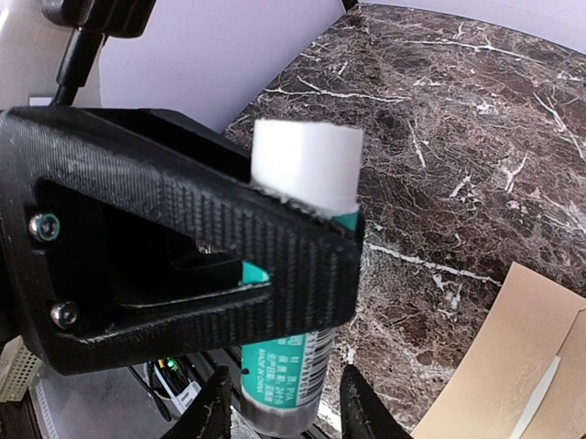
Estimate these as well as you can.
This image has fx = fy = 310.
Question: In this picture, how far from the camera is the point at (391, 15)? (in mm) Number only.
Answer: 555

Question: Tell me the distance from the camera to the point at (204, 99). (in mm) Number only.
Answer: 550

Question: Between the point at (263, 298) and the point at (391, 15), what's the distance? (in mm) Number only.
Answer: 719

